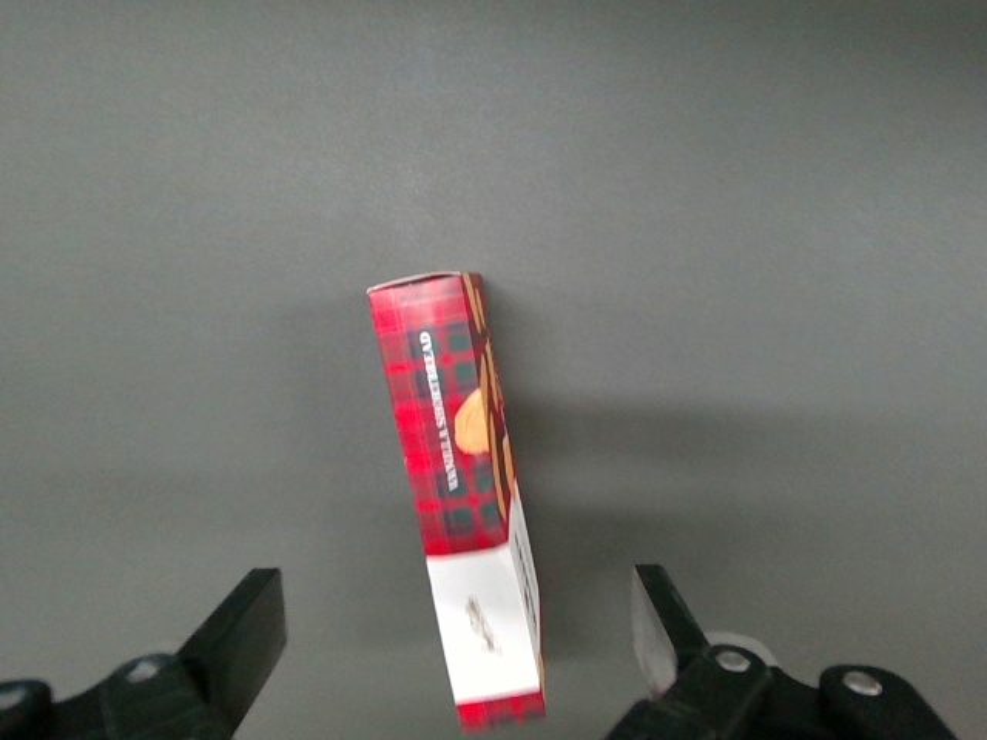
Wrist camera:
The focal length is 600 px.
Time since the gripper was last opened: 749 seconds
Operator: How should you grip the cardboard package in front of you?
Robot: Close on its long sides gently so the thin cardboard isn't crushed.
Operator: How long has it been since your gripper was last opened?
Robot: 749 seconds
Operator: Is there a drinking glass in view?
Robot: No, there is no drinking glass in view.
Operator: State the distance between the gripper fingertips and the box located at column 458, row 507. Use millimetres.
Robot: 104 mm.
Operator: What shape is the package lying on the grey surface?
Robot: A long, narrow rectangular box
